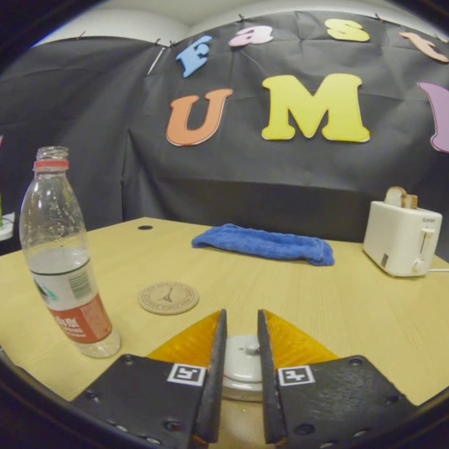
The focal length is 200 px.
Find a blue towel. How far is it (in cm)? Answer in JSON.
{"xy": [277, 245], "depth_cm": 51.4}
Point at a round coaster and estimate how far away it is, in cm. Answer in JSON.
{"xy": [169, 299], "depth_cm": 27.1}
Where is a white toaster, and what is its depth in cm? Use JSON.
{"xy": [402, 225], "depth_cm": 33.0}
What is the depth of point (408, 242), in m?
0.320
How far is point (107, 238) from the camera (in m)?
0.536
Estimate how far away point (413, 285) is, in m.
0.301
